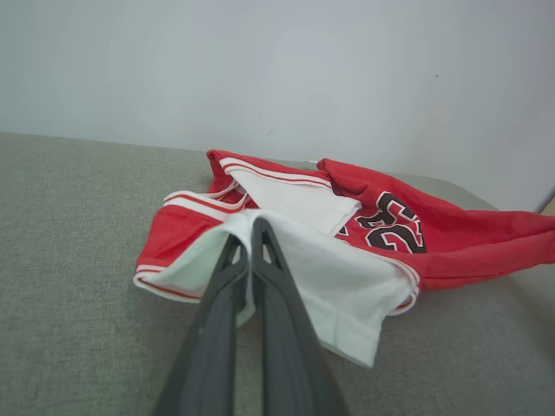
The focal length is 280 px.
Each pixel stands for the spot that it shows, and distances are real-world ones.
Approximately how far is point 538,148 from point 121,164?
1285 mm

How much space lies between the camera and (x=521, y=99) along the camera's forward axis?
85.0 cm

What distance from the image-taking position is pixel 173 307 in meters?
0.172

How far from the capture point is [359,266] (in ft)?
0.472

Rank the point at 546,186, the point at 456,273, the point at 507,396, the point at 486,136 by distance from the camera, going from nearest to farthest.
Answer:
the point at 507,396, the point at 456,273, the point at 486,136, the point at 546,186

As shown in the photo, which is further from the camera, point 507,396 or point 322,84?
point 322,84

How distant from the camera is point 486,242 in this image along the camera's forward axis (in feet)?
1.078

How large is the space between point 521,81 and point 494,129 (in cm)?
13.8

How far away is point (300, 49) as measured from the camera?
54.4 cm

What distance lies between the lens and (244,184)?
0.917 feet

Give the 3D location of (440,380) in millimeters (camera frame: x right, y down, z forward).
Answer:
(107, 114, 198)

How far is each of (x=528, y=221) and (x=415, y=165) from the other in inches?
21.48

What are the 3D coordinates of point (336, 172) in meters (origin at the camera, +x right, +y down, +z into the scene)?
(0.074, -0.046, 0.378)

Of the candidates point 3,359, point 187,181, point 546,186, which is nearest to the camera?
point 3,359

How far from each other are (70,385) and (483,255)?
31.1 cm

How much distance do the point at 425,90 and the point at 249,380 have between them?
0.763 m

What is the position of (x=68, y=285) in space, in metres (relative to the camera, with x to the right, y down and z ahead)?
(-0.129, 0.049, 0.160)

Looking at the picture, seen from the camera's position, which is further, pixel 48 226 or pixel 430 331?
pixel 430 331

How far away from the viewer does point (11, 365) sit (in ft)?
0.393

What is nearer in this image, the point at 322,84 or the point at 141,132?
the point at 141,132

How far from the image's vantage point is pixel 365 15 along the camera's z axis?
0.557 meters

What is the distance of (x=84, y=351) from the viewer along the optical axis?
0.449 ft

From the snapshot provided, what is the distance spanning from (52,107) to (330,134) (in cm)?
55.9
